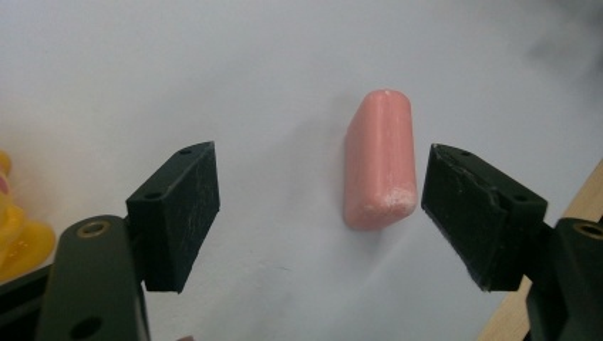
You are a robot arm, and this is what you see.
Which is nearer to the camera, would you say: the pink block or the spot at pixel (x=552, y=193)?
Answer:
pink block
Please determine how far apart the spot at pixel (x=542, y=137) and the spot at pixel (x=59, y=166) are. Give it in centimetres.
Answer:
35.9
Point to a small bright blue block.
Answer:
No small bright blue block in this image.
